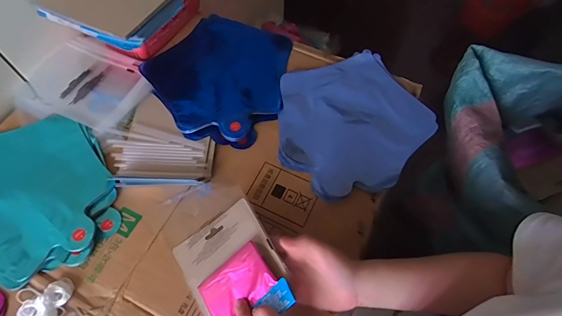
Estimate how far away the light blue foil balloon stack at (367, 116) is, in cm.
52.7
